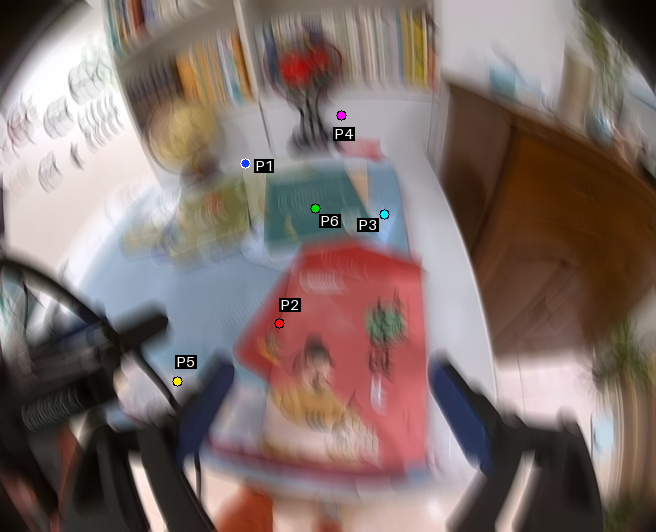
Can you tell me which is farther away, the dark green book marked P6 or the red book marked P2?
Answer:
The dark green book sits farther back.
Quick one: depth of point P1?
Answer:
It's 64.2 cm away.
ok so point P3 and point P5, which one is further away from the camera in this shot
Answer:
The more distant is point P3.
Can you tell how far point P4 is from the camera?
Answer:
56.6 cm from the camera.
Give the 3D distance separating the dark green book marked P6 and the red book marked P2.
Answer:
Around 20.4 cm, point to point.
